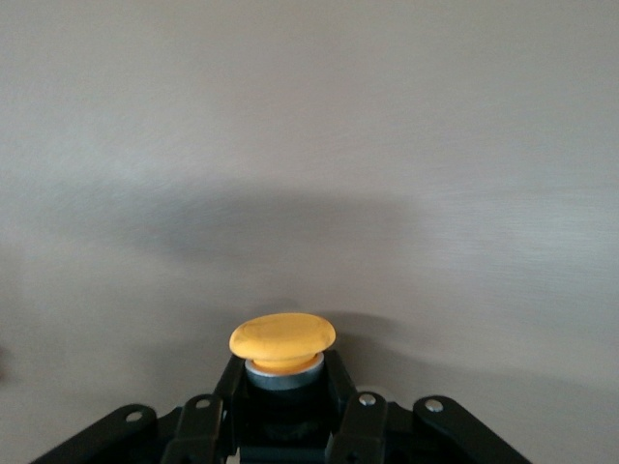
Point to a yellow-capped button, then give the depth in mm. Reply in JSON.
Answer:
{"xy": [281, 347], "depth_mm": 131}

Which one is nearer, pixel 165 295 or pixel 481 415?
pixel 481 415

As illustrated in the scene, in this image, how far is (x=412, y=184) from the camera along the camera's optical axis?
0.171 metres

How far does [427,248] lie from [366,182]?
0.042m

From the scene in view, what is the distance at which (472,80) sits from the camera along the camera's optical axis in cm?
16.5

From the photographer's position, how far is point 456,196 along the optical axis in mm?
167

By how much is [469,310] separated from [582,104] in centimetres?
10.1

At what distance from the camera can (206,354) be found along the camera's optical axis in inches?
7.38

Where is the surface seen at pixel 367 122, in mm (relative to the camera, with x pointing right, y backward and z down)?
(26, -173, -52)

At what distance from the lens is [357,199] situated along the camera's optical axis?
175 mm

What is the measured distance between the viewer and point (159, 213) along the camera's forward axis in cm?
19.1

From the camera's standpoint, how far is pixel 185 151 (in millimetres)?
188

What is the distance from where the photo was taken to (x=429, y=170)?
0.169 meters

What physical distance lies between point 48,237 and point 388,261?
18.1cm

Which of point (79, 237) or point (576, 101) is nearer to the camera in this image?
point (576, 101)

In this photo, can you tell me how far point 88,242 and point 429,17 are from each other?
0.665 ft

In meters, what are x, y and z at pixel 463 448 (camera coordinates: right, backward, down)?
(0.038, -0.092, 0.053)
